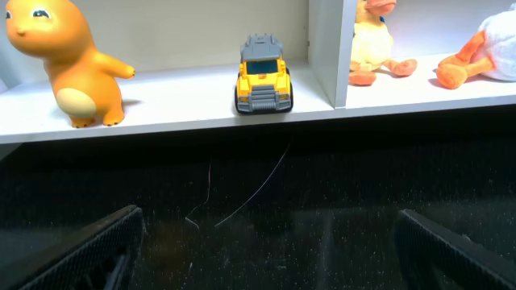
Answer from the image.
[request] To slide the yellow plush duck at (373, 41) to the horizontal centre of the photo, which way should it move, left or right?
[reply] left
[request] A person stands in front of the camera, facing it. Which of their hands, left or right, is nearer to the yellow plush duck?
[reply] left
